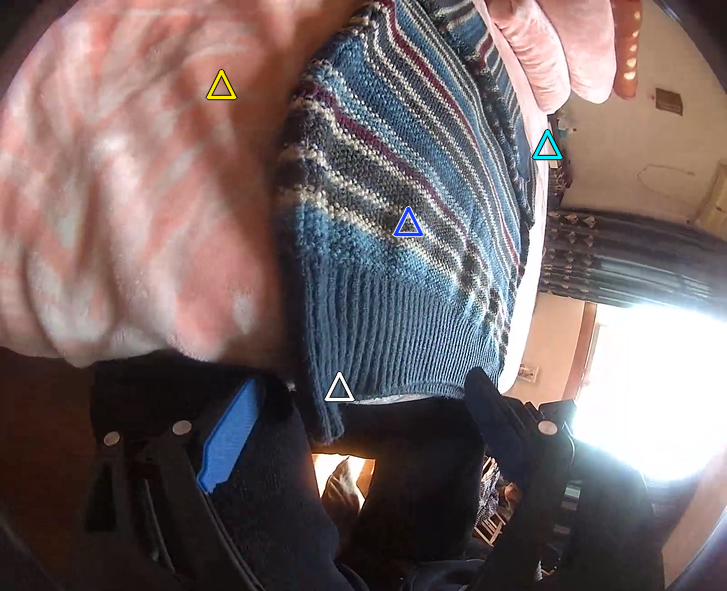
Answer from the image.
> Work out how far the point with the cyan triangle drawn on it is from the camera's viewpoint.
Roughly 33.0 inches
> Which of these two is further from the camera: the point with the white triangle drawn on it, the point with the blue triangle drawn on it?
The point with the blue triangle drawn on it
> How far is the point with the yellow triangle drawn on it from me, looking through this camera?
Roughly 3.1 inches
